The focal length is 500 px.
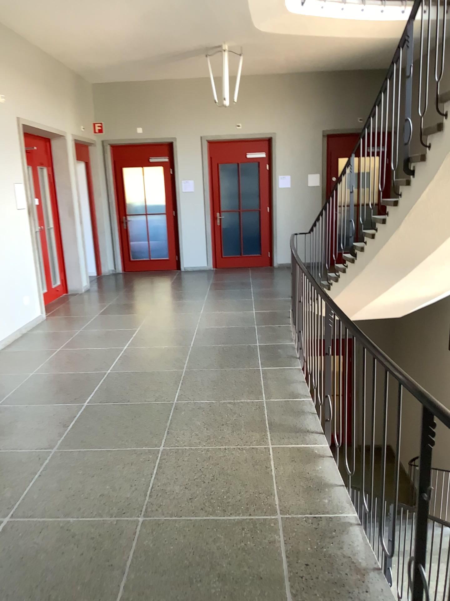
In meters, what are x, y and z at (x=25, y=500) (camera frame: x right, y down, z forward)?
(-1.06, 1.10, 2.66)

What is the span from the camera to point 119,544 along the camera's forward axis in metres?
2.31

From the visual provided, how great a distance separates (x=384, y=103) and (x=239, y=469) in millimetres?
3125

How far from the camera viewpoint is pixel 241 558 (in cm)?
220

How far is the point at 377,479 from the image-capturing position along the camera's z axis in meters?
2.10

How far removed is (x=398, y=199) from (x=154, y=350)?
2.66m

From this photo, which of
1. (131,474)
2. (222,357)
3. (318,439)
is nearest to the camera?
(131,474)

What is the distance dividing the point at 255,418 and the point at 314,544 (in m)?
1.30

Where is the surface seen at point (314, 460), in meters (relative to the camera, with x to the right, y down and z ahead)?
(0.54, 0.99, 2.97)

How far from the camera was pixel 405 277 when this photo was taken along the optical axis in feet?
15.8

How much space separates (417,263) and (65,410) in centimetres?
322

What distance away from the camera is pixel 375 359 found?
2170 millimetres

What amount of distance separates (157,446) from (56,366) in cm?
185

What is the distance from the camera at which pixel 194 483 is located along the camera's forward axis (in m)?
2.77

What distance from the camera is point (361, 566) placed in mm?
2123

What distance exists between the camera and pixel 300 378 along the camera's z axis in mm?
4188

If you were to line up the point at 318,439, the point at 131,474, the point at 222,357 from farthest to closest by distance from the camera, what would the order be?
the point at 222,357, the point at 318,439, the point at 131,474

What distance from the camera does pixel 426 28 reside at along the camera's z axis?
3.15 meters

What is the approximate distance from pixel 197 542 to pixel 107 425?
1.37 metres

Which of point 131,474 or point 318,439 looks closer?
point 131,474

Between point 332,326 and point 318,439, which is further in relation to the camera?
point 318,439

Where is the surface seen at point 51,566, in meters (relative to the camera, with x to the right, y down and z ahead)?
(-0.76, 1.19, 2.19)
